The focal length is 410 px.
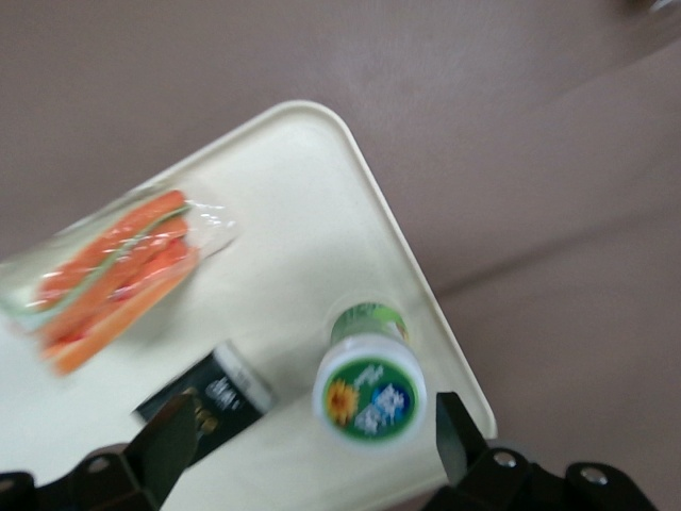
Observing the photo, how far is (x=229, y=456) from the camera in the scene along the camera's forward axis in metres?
0.295

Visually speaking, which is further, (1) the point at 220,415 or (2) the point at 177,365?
(2) the point at 177,365

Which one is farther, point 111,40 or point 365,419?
point 111,40

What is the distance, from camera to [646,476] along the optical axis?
10.95 inches

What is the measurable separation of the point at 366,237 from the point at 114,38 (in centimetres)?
20.3

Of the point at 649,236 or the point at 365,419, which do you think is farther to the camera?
the point at 649,236

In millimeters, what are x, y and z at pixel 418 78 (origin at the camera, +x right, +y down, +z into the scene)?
(44, -108, 247)

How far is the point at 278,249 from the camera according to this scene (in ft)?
0.879

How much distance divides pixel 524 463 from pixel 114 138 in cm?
28.7

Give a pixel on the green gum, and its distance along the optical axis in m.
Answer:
[368,386], 0.190 m

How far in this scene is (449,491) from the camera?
0.079m

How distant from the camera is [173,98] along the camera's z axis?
0.259 metres

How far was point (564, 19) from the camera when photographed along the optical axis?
236mm

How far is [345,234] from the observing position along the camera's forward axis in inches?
10.36

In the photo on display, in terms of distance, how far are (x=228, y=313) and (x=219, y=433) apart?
0.077 metres

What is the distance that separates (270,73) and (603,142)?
0.207 meters

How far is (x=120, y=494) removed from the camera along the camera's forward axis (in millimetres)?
84

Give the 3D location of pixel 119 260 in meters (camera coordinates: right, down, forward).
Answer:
(-0.118, 0.002, 0.213)
